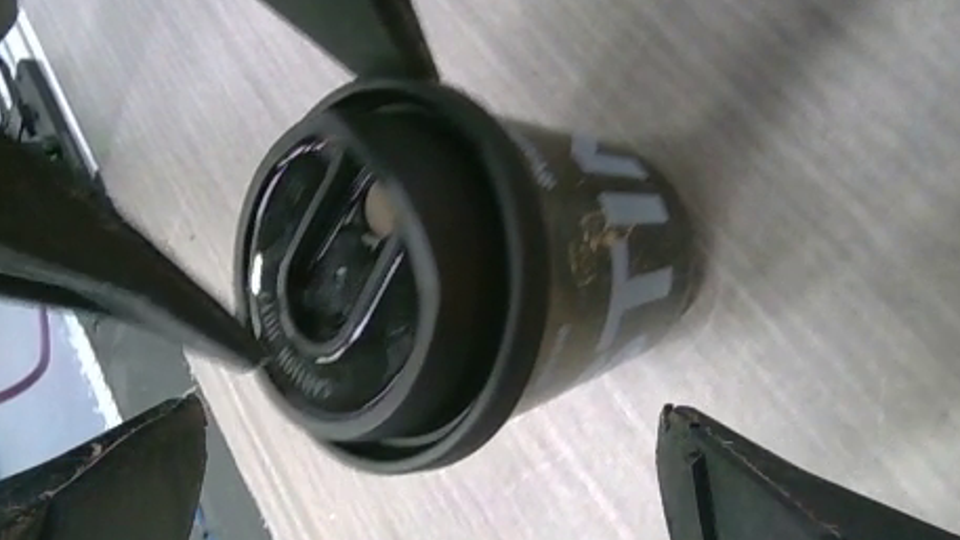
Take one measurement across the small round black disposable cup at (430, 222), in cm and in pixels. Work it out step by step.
Physical size ~ 8.4 cm
Edges: (349, 87), (539, 404)
Size in the image = sqrt((539 - 349)**2 + (404 - 87)**2) = 370 px
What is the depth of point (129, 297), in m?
0.140
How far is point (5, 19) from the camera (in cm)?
16.5
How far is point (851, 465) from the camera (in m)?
0.209
